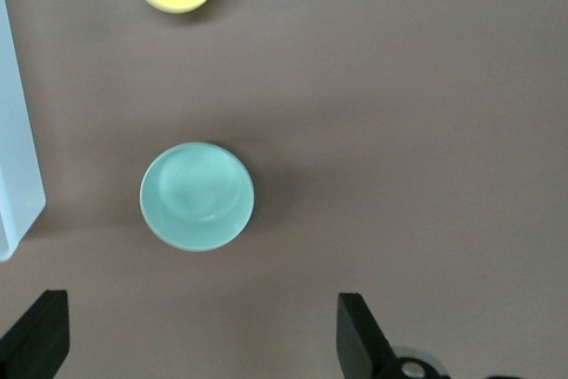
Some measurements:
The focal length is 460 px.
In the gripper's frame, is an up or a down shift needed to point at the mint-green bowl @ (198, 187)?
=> down
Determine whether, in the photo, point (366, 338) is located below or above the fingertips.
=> below
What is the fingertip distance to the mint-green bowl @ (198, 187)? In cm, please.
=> 36.0cm
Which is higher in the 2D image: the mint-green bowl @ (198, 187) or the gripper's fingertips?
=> the mint-green bowl @ (198, 187)
